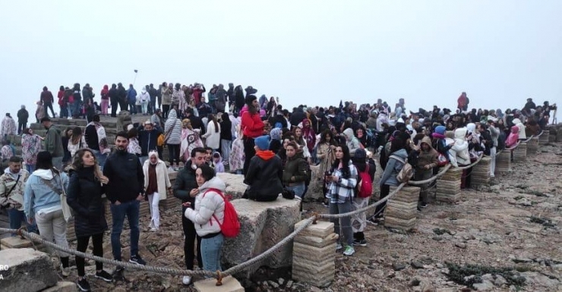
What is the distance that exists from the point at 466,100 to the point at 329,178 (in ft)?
60.7

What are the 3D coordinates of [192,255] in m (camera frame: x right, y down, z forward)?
(-1.09, 1.36, 4.96)

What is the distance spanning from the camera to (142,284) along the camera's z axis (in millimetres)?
4922

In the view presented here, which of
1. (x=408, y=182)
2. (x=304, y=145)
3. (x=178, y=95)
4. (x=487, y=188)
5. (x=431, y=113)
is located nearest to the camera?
(x=408, y=182)

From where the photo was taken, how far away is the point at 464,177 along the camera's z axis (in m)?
11.0

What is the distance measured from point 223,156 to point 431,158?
545 centimetres

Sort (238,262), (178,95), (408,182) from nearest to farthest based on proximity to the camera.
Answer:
(238,262) → (408,182) → (178,95)

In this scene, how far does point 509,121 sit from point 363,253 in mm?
15469

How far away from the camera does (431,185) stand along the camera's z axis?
9.73m

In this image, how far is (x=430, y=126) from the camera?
13.5 metres

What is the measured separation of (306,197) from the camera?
354 inches

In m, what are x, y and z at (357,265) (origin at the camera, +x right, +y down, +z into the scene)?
(1.08, 1.69, 5.70)

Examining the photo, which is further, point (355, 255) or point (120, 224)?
point (355, 255)

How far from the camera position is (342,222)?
612cm

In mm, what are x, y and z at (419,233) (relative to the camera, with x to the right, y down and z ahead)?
(2493, 1571, 7234)

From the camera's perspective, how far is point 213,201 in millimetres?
4156

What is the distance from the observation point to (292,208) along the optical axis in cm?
532

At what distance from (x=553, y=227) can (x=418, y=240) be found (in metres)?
3.07

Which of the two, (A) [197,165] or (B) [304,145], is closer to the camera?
(A) [197,165]

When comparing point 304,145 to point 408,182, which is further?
point 304,145

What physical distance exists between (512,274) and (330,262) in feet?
8.51

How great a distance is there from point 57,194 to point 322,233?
132 inches

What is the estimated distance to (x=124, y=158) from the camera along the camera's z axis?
5.07m
